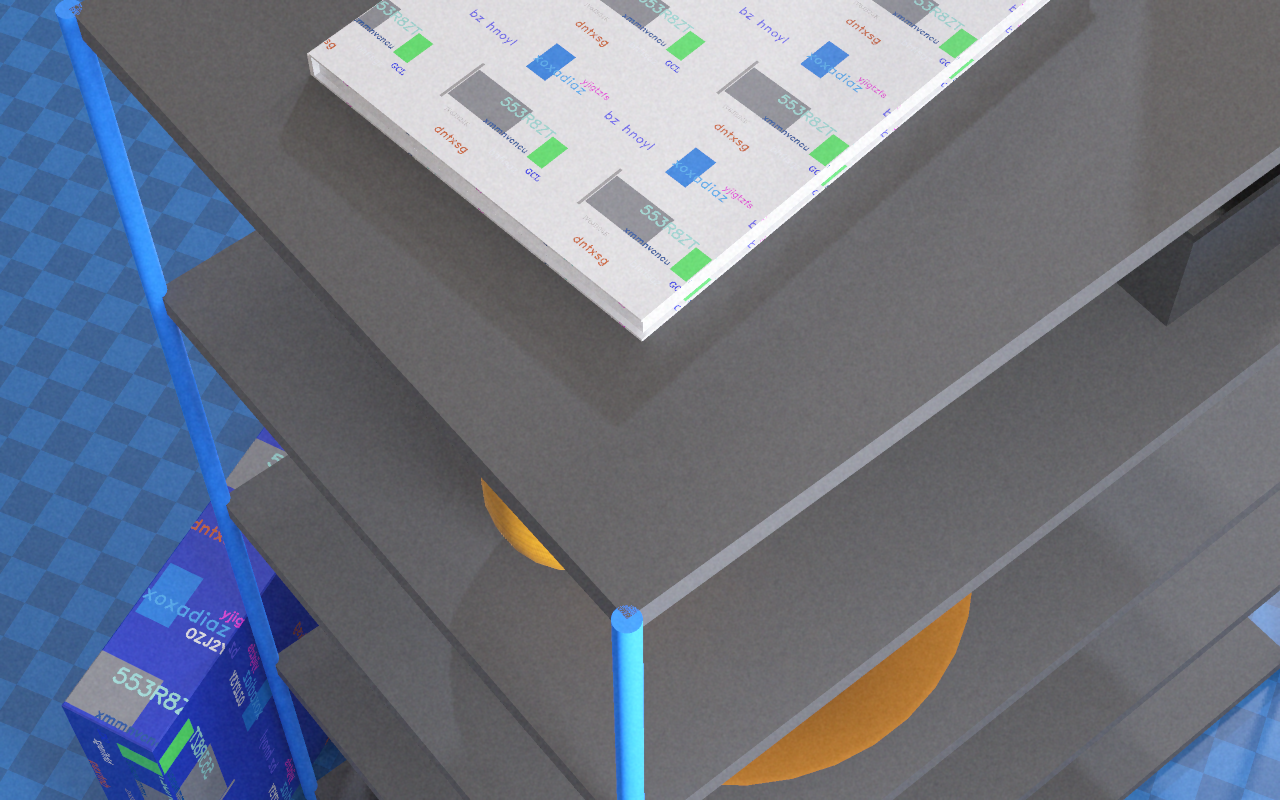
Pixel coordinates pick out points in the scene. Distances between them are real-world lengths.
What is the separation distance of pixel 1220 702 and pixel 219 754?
0.56 metres

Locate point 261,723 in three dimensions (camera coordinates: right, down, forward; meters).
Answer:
(-0.196, 0.167, 1.173)

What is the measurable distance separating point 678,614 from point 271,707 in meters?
0.45

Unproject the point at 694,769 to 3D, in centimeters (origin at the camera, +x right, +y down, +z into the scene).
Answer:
(1.8, 12.3, 75.5)

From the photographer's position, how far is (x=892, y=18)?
0.72 metres

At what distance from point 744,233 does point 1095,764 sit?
0.68m

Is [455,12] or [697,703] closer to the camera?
[455,12]

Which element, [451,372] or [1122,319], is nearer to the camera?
[451,372]

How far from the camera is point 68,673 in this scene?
130.3 cm

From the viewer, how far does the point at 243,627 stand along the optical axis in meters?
1.10

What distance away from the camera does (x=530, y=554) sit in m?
0.77

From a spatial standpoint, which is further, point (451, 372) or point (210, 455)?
point (210, 455)

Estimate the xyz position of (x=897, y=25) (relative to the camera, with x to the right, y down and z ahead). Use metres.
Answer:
(0.081, -0.118, 0.715)

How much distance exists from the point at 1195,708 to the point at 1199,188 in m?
0.65

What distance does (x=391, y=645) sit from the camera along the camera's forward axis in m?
0.95

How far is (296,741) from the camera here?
1194mm

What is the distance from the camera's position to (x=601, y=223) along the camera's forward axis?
672mm

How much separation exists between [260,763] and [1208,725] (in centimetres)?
52.6

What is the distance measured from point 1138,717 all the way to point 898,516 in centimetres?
51.9

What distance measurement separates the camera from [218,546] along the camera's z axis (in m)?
1.12

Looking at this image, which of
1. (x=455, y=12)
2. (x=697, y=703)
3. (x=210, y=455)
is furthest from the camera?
(x=210, y=455)

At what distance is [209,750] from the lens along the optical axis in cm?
112.2

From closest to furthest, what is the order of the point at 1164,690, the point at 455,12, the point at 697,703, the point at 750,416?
the point at 750,416 → the point at 455,12 → the point at 697,703 → the point at 1164,690
